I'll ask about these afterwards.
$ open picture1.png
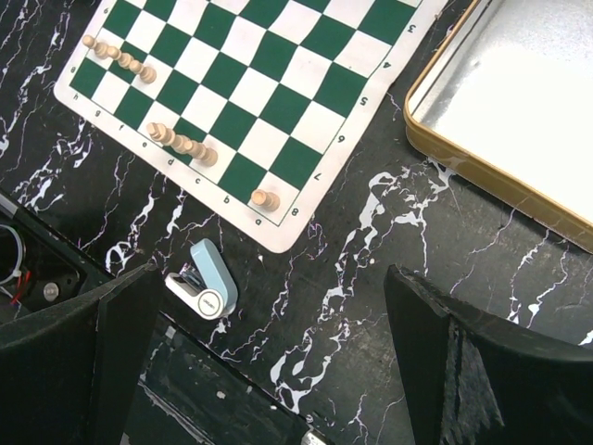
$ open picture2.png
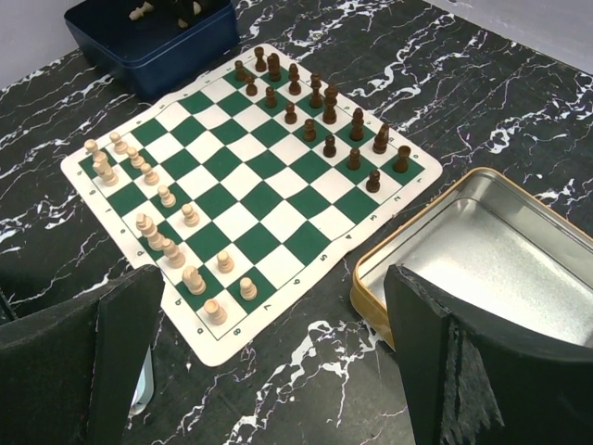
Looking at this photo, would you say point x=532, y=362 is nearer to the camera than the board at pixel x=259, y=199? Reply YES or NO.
YES
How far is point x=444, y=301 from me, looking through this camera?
approx. 4.0 inches
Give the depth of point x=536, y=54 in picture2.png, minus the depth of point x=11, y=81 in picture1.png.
3.5 inches
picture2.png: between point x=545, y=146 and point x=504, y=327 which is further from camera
point x=545, y=146
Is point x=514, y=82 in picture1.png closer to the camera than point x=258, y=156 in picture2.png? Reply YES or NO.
YES
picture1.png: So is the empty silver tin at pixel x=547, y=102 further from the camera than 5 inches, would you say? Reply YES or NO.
YES
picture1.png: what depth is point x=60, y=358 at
approx. 3.2 inches
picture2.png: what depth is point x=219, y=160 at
approx. 19.0 inches
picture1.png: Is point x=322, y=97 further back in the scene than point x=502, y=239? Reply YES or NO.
YES
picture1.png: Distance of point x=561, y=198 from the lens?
approx. 11.6 inches
